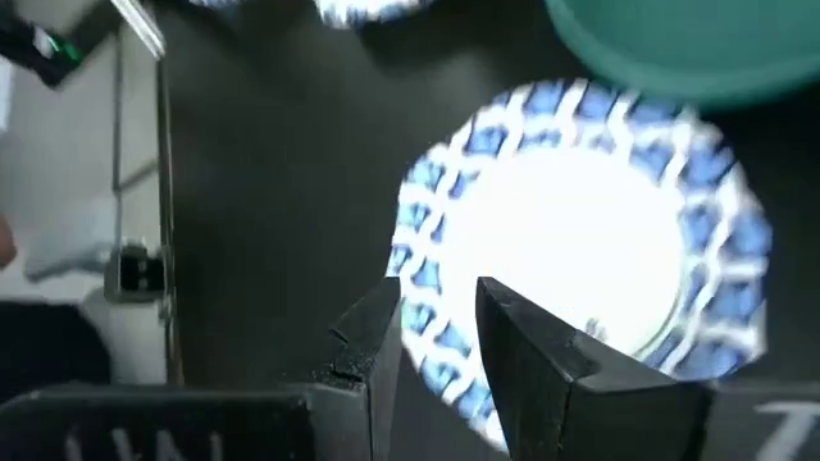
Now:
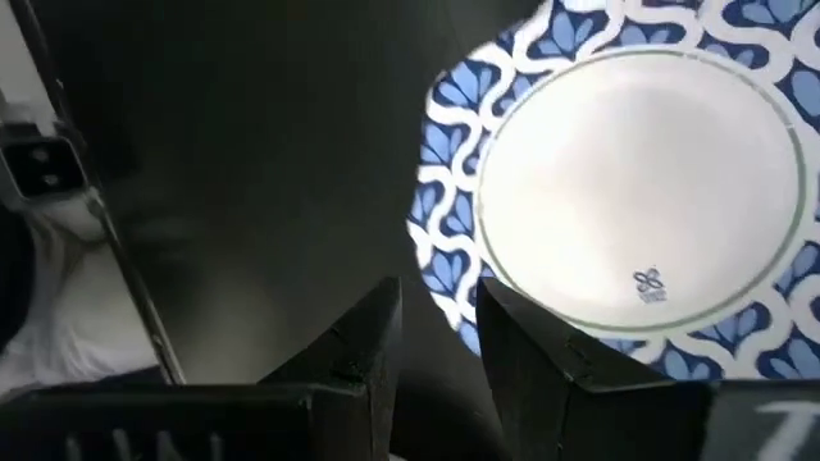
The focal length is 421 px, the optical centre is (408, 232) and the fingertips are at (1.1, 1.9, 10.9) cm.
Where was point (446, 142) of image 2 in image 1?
[412, 217]
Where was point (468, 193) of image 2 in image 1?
[434, 259]
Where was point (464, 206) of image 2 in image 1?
[430, 271]
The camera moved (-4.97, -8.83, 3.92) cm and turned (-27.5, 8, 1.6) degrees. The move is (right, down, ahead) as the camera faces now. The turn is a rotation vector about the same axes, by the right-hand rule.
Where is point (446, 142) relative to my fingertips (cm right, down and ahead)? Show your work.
Match in image 1: (412, 217)
Lens distortion: small
With the camera's turn undone = (412, 217) rotated by (27.5, -8, -1.6) degrees = (344, -7)
Parallax in y = -7 − 142 = -149 px
Pixels from centre = -7 − 232 = -239 px
Depth = (focal length × move down − pixels from centre × move ahead) / parallax = (421 × (-8.83) − (-239) × 3.92) / (-149) = (-3717.43 − (-936.88)) / (-149) = -2780.55 / (-149) = 18.7 cm
Right of the camera = (x − centre x) × depth / focal length = (446 − 408) × 18.7 / 421 = 1.7 cm
Down from the camera = (y − centre y) × depth / focal length = (142 − 232) × 18.7 / 421 = -4.0 cm
Offset = (right, down, depth) − fingertips = (1.7, -4.0, 18.7) − (1.1, 1.9, 10.9) = (0.6, -5.9, 7.8) cm
Between the fingers? no
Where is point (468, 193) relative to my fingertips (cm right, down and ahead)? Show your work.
Match in image 1: (434, 259)
Lens distortion: small
With the camera's turn undone = (434, 259) rotated by (27.5, -8, -1.6) degrees = (371, 46)
Parallax in y = 46 − 193 = -147 px
Pixels from centre = 46 − 232 = -186 px
Depth = (focal length × move down − pixels from centre × move ahead) / parallax = (421 × (-8.83) − (-186) × 3.92) / (-147) = (-3717.43 − (-729.12)) / (-147) = -2988.31 / (-147) = 20.3 cm
Right of the camera = (x − centre x) × depth / focal length = (468 − 408) × 20.3 / 421 = 2.9 cm
Down from the camera = (y − centre y) × depth / focal length = (193 − 232) × 20.3 / 421 = -1.9 cm
Offset = (right, down, depth) − fingertips = (2.9, -1.9, 20.3) − (1.1, 1.9, 10.9) = (1.8, -3.8, 9.4) cm
Between the fingers? no
